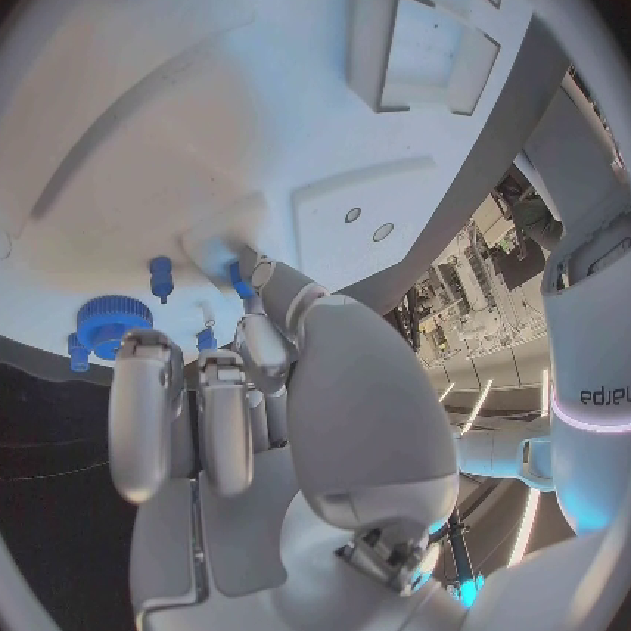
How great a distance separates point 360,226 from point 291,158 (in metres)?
0.08

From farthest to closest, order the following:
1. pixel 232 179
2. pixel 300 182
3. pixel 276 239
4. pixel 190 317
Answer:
pixel 190 317 > pixel 276 239 > pixel 300 182 > pixel 232 179

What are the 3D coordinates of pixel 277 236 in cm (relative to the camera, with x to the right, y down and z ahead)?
(-2.5, -4.3, 12.8)

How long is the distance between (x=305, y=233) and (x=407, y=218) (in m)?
0.11

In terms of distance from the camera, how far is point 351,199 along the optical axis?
0.12 metres

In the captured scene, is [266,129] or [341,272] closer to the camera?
[266,129]

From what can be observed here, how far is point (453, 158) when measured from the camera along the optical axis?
12.7 cm

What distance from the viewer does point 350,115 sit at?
79 mm

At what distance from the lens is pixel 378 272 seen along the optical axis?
0.27 meters

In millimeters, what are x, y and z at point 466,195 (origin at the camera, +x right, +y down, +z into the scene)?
(189, -121, 191)

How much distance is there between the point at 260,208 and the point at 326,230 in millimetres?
53

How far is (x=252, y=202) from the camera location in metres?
0.10

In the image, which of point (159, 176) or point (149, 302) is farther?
point (149, 302)

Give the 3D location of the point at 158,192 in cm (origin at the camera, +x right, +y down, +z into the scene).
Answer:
(-6.9, -4.6, 6.5)

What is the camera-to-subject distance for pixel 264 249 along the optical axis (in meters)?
0.13

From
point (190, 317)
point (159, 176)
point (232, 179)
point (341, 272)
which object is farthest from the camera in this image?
point (341, 272)

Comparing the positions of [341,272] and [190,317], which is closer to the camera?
[190,317]

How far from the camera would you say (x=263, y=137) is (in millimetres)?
73

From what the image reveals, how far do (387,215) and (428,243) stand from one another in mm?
168

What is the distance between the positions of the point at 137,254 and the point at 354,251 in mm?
169

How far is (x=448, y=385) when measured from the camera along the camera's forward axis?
11.063ft

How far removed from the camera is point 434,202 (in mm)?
171

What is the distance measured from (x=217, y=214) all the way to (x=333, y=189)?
67 mm
